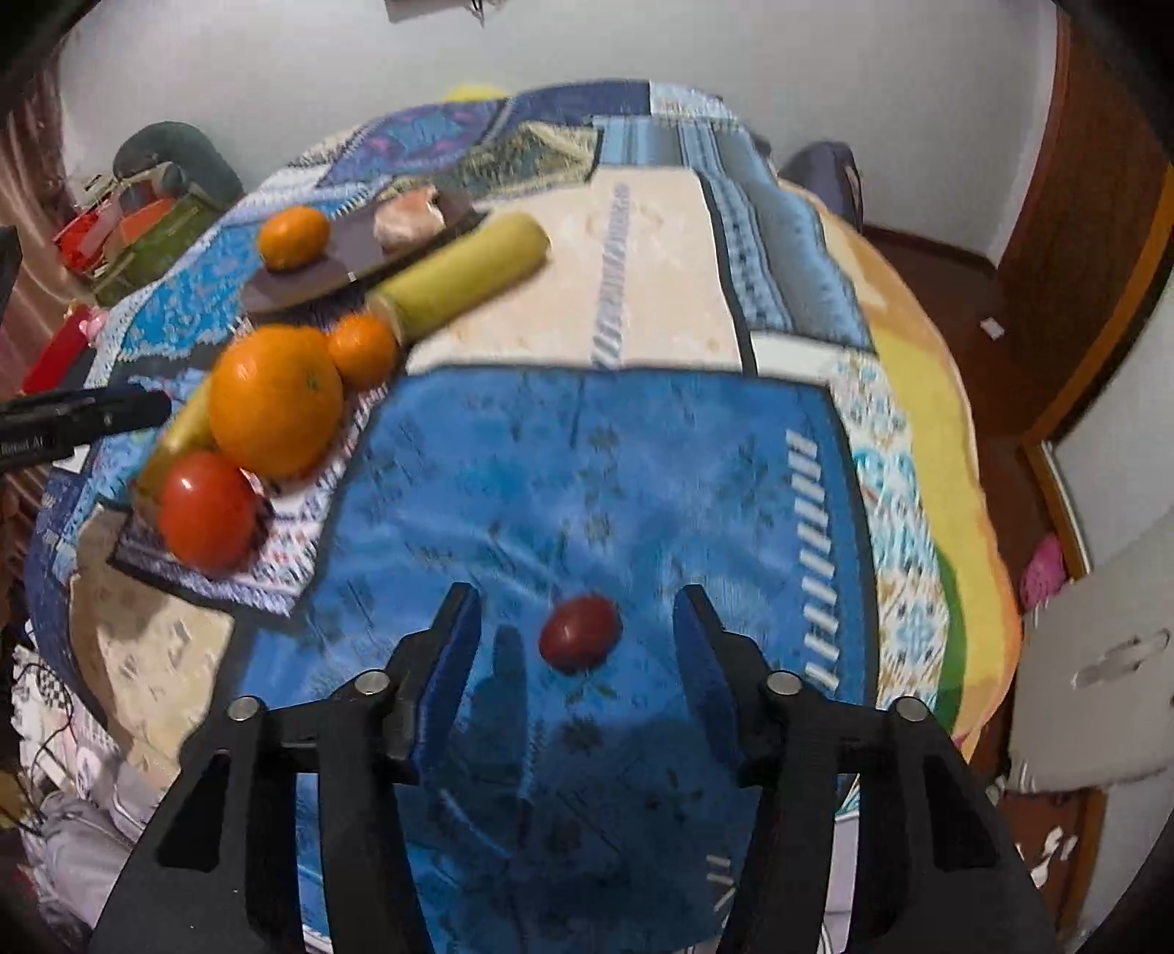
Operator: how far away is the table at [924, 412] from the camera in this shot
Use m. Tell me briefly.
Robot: The table at [924, 412] sits 0.188 meters from the camera.
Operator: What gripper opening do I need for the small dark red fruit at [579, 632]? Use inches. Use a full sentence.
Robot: The small dark red fruit at [579, 632] is approximately 0.9 inches in width.
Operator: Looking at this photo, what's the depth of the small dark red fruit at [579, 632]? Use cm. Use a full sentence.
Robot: The small dark red fruit at [579, 632] sits 13.0 centimeters from the camera.
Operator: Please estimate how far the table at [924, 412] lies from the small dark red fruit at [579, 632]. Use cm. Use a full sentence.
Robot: The Euclidean distance from the table at [924, 412] to the small dark red fruit at [579, 632] measures 21.2 centimeters.
